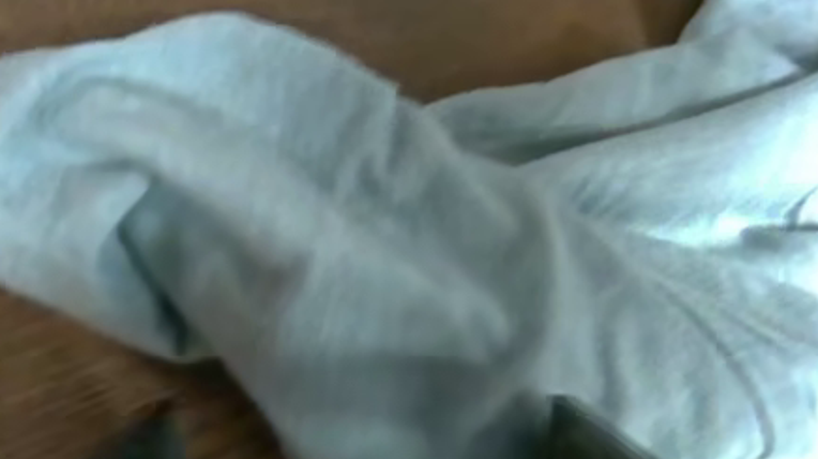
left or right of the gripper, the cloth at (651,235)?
right
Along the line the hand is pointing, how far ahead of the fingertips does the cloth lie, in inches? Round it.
3in
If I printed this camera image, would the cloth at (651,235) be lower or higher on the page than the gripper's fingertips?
higher
